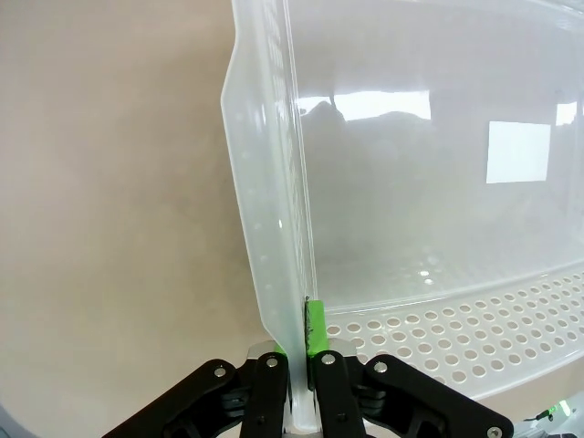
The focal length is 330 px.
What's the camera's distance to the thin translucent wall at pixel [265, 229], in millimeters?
91mm, roughly.
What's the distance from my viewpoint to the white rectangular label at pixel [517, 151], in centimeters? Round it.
16cm, roughly.
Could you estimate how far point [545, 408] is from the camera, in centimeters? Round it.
Approximately 26cm.
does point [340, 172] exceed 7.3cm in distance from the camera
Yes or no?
yes
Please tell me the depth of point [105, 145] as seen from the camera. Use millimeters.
Roughly 153mm.
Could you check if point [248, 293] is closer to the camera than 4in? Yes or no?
no
